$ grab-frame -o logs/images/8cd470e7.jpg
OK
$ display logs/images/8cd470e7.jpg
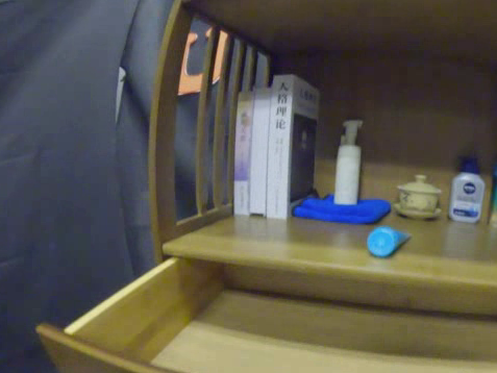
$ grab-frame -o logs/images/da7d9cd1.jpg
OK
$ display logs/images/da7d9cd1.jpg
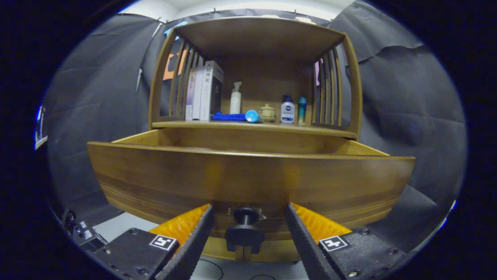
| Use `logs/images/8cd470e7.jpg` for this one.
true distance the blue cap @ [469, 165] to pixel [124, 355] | 604 mm |
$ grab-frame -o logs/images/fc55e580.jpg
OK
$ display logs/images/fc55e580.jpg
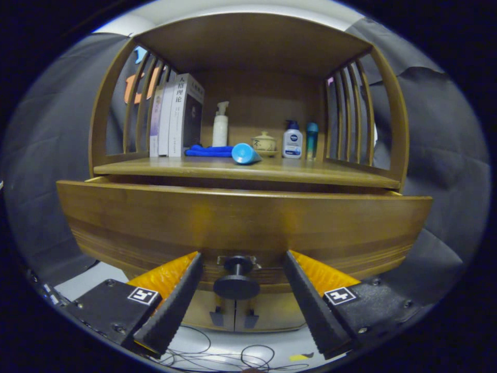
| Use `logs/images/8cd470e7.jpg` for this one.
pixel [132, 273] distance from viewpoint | 1225 mm |
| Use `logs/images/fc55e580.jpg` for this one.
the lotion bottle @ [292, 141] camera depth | 485 mm |
